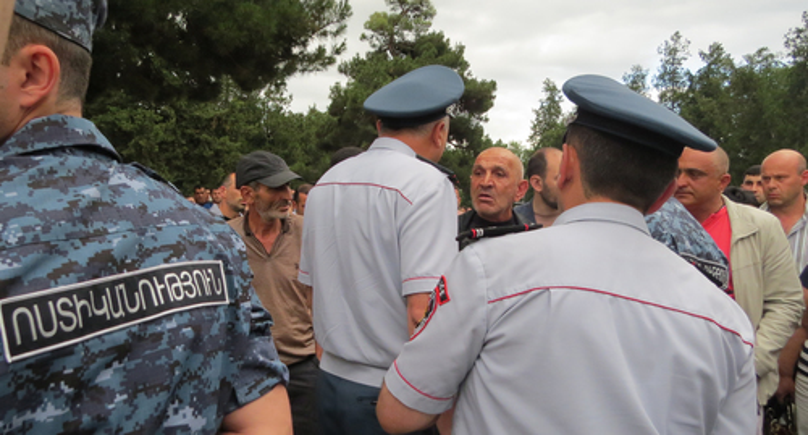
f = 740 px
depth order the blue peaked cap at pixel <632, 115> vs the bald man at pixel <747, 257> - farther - The bald man
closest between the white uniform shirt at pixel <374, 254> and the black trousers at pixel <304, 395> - The white uniform shirt
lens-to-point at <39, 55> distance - 101.9 cm
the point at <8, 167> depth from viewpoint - 99.4 cm
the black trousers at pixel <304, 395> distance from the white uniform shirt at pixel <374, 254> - 109.4 cm
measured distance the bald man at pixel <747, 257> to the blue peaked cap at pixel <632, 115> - 144.7 cm
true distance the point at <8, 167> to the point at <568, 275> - 82.5 cm
